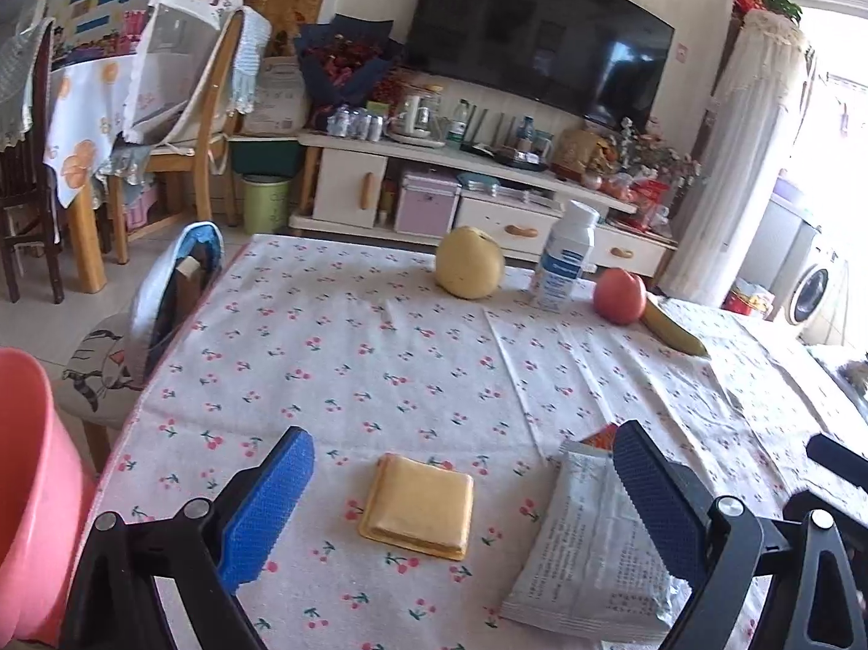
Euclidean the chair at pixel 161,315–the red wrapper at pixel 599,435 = 17.6 inches
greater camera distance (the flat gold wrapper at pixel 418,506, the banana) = the banana
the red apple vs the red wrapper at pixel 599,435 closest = the red wrapper
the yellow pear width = 3.2 inches
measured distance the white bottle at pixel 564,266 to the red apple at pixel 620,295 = 3.8 inches
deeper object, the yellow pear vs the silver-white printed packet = the yellow pear
